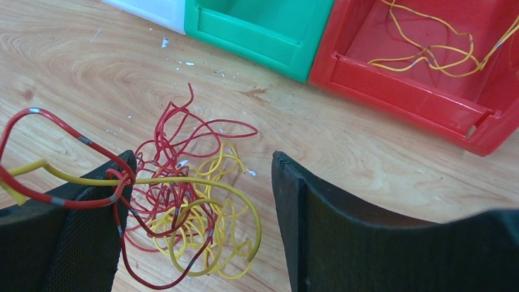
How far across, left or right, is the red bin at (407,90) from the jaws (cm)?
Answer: 13.0 cm right.
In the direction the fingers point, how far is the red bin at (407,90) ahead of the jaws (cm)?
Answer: 6.0 cm.
